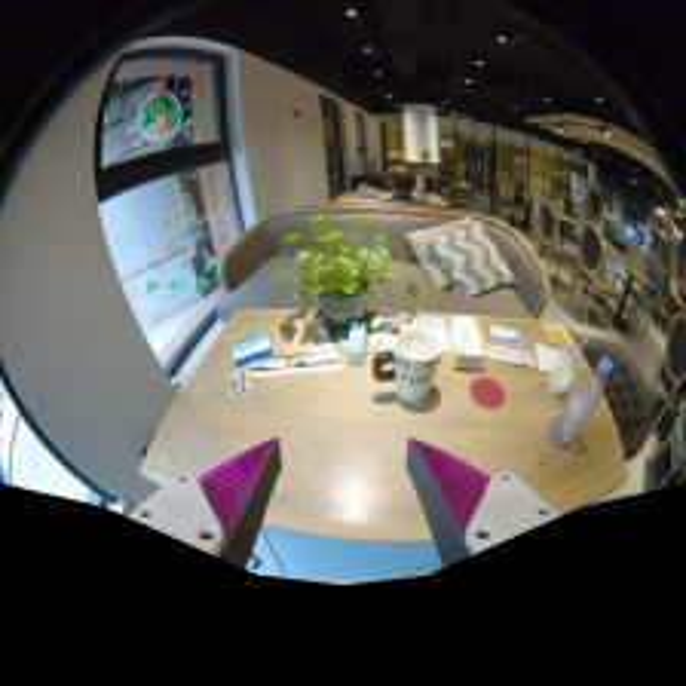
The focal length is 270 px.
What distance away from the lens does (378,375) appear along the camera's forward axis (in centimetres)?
61.0

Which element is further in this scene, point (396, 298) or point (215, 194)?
point (215, 194)

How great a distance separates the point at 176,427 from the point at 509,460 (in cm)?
71.8

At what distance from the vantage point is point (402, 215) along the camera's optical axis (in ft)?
4.84

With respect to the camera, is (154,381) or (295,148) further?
(295,148)

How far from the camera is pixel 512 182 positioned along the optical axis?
4365 mm

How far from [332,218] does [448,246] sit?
741 millimetres

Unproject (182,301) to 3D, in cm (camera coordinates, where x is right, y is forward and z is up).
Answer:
(-92.2, 130.7, 22.7)

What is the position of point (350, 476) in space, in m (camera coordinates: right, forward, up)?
(0.010, 0.426, -0.235)

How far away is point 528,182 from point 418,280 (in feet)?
19.23

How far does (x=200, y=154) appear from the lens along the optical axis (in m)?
1.15

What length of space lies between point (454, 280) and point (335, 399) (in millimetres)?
1041

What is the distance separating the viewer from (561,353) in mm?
473

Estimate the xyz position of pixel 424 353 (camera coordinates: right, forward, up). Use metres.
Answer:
(0.162, 0.532, -0.025)

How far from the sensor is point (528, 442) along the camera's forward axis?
424 mm

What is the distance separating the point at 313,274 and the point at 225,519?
0.63 m

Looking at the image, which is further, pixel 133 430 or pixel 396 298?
pixel 396 298

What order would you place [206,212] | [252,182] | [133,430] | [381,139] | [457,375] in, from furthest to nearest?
[381,139] > [252,182] > [206,212] > [133,430] > [457,375]

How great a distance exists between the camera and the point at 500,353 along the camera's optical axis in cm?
62.7

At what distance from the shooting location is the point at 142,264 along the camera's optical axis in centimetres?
97.3

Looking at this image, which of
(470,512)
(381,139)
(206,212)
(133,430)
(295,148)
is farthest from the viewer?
(381,139)

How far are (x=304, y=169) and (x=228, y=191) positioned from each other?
1241 millimetres

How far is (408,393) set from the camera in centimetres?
52.5
